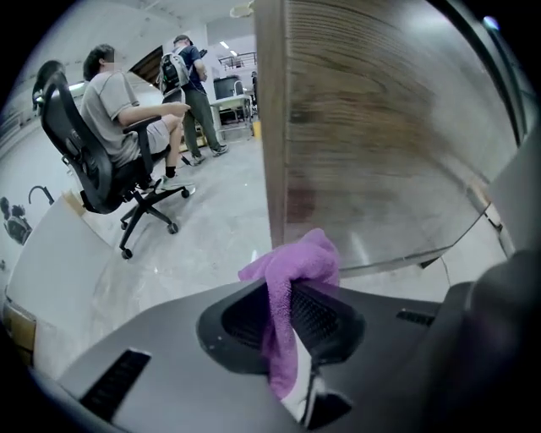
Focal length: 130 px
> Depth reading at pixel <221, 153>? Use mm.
1618 mm
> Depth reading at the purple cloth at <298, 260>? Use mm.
91 mm
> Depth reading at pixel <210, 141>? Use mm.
1448 mm
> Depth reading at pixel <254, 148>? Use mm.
1654 mm
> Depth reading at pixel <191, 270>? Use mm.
507 mm
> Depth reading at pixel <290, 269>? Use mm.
88 mm
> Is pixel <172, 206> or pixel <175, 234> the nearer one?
pixel <175, 234>
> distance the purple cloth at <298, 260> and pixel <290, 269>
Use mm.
9 mm
